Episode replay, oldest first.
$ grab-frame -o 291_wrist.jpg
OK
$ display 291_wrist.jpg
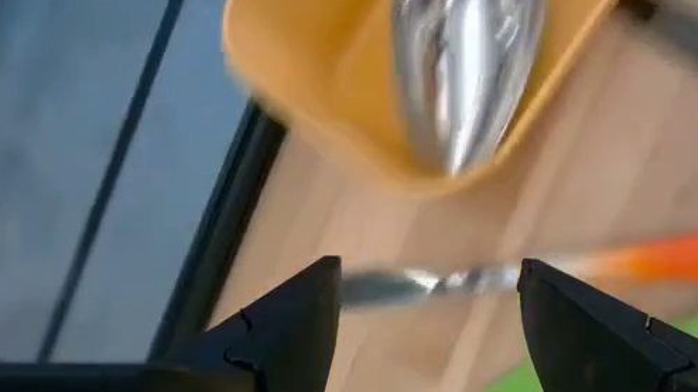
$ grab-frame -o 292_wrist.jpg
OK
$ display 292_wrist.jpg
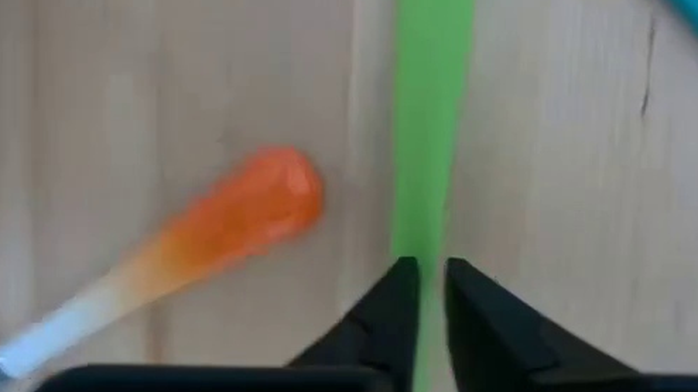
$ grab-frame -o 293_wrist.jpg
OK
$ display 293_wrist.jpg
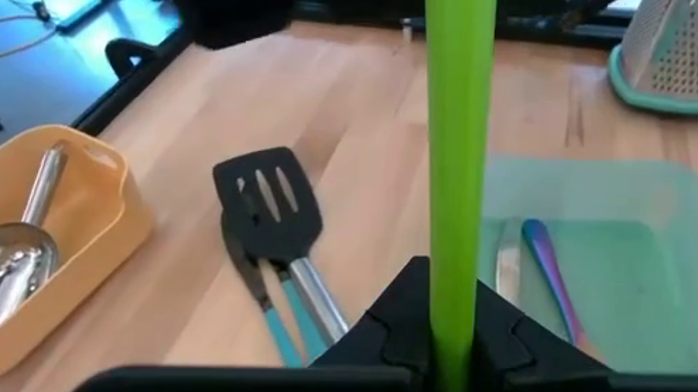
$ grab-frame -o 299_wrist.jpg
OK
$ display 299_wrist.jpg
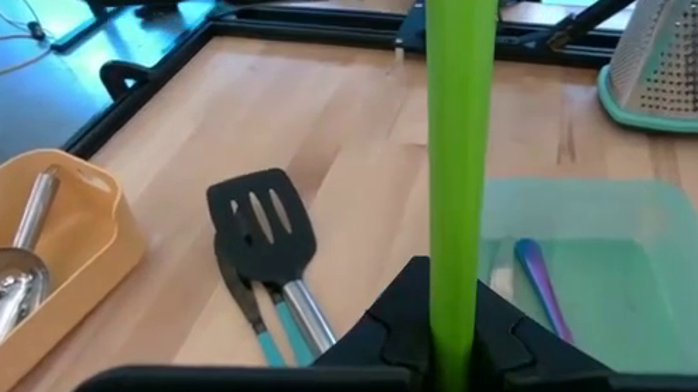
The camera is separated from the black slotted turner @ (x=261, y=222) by 43.3 centimetres.
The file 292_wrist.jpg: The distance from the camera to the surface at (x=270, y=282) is 13.0 centimetres.
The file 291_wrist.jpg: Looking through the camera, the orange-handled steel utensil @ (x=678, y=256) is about 18.8 centimetres away.
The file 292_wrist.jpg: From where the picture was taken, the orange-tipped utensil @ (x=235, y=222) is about 12.4 centimetres away.
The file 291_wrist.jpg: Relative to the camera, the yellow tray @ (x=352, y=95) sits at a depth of 26.5 centimetres.
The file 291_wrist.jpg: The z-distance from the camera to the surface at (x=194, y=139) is 143.8 centimetres.
